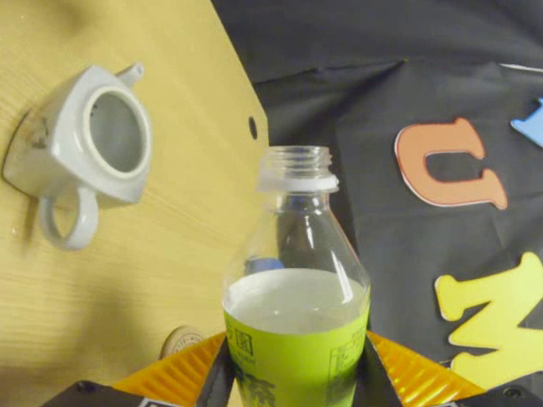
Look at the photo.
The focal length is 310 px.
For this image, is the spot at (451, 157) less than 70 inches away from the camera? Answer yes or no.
Yes
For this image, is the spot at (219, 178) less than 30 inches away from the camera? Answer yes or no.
Yes
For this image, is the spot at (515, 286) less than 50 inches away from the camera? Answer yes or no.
Yes
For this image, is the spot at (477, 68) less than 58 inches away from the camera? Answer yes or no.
Yes
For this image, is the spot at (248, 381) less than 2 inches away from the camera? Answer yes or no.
No
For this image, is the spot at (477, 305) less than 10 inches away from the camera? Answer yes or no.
No
